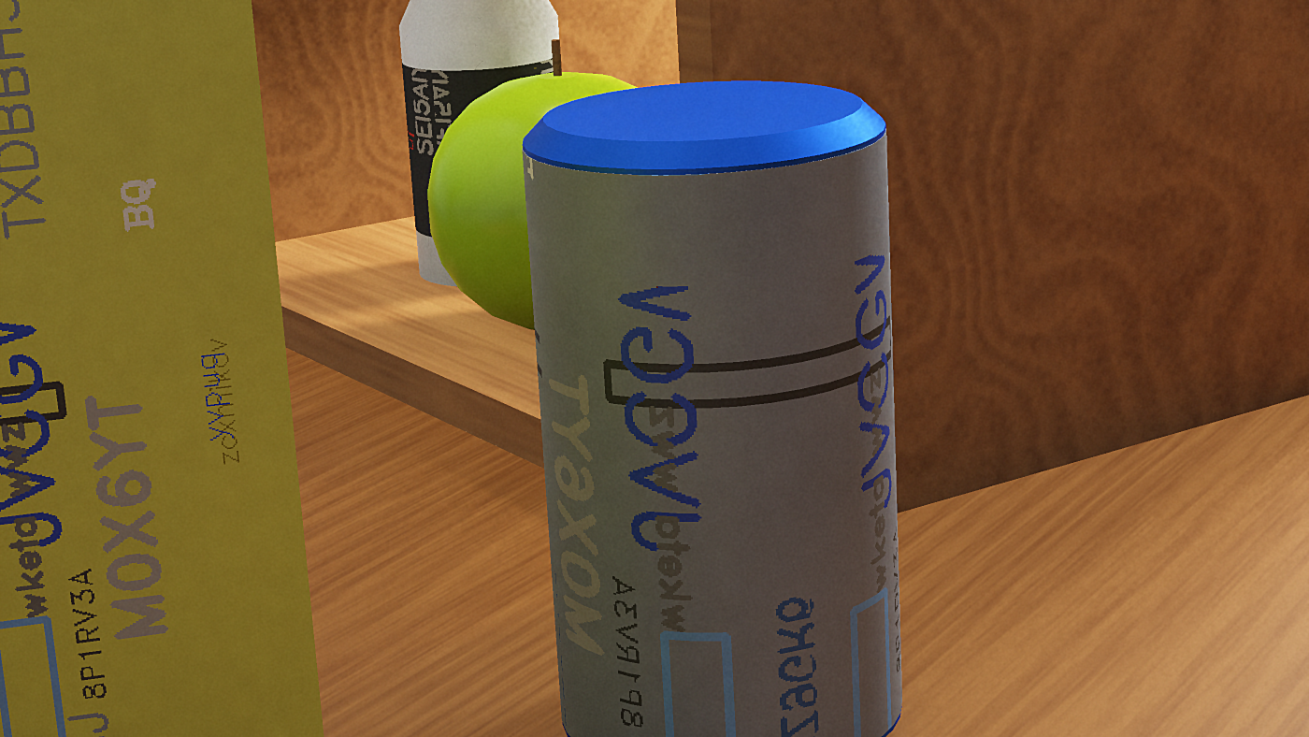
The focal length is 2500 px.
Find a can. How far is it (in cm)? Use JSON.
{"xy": [717, 410], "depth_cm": 43.4}
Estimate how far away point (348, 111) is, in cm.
86.0
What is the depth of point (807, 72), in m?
0.56
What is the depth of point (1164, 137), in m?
0.62
